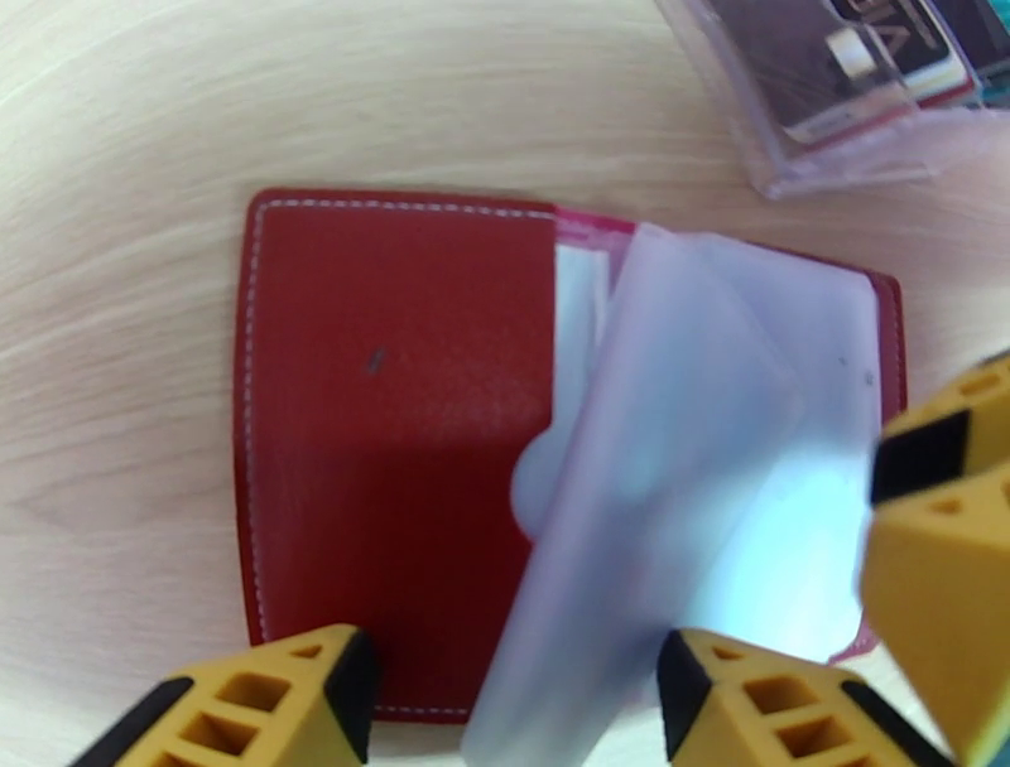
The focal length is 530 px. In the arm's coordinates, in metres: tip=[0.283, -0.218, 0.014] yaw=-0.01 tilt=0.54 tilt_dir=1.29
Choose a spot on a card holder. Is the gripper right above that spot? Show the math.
Card holder: pixel (379, 416)
Where the gripper would land: (522, 653)
Offset right in the image ~ -0.025 m
Offset up in the image ~ 0.044 m
Image right, in the arm's axes = (cos(yaw), sin(yaw)) = (cos(-0.01), sin(-0.01)) = (1.000, -0.010)
Image up, in the arm's axes = (-sin(yaw), cos(yaw)) = (0.010, 1.000)
Move = offset right * image right + offset up * image up = -0.025 * (1.000, -0.010) + 0.044 * (0.010, 1.000) = (-0.025, 0.044) m
Goal = tip + move = (0.283, -0.218) + (-0.025, 0.044) = (0.258, -0.174) m
Length of the move = sqrt((-0.025)**2 + 0.044**2) = 0.051 m
Lined up (within 0.02 m)? 0.051 >= 0.02, so no
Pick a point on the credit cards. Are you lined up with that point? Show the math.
Credit cards: pixel (871, 63)
Where the gripper would land: (522, 653)
Offset right in the image ~ 0.074 m
Offset up in the image ~ 0.123 m
Image right, in the arm's axes = (cos(yaw), sin(yaw)) = (cos(-0.01), sin(-0.01)) = (1.000, -0.010)
Image up, in the arm's axes = (-sin(yaw), cos(yaw)) = (0.010, 1.000)
Move = offset right * image right + offset up * image up = 0.074 * (1.000, -0.010) + 0.123 * (0.010, 1.000) = (0.075, 0.122) m
Goal = tip + move = (0.283, -0.218) + (0.075, 0.122) = (0.358, -0.096) m
Length of the move = sqrt(0.075**2 + 0.122**2) = 0.143 m
Lined up (within 0.02 m)? 0.143 >= 0.02, so no
